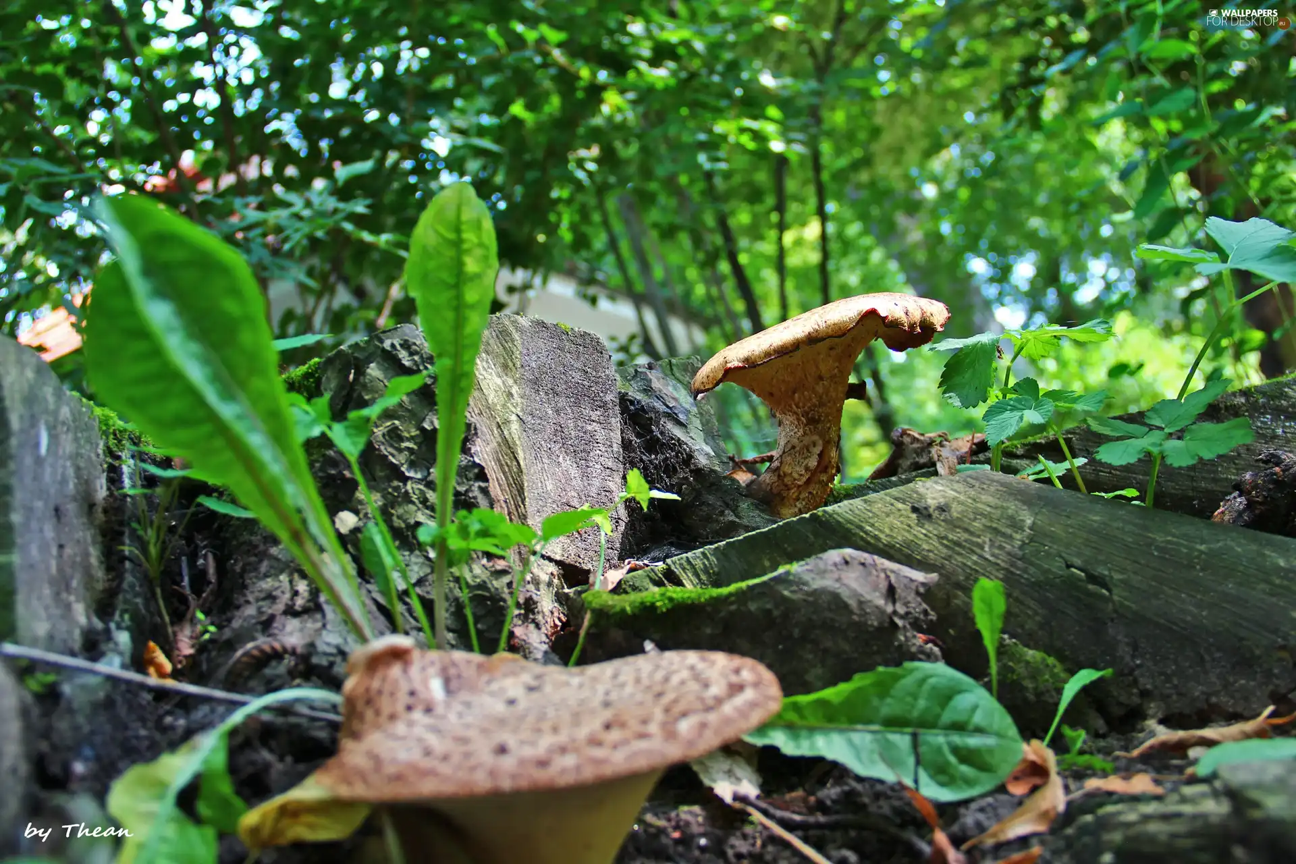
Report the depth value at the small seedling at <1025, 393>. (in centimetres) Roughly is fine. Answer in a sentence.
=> The camera is separated from the small seedling at <1025, 393> by 42 centimetres.
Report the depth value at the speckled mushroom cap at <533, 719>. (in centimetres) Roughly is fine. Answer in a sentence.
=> The camera is separated from the speckled mushroom cap at <533, 719> by 24 centimetres.
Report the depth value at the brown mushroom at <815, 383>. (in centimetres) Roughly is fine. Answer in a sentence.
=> The camera is separated from the brown mushroom at <815, 383> by 49 centimetres.
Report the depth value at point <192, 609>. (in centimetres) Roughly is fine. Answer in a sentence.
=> The camera is separated from point <192, 609> by 35 centimetres.
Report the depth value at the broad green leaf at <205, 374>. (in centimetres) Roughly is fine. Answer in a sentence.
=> The camera is separated from the broad green leaf at <205, 374> by 25 centimetres.
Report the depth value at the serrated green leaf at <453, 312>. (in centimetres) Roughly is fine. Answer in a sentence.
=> The camera is separated from the serrated green leaf at <453, 312> by 31 centimetres.
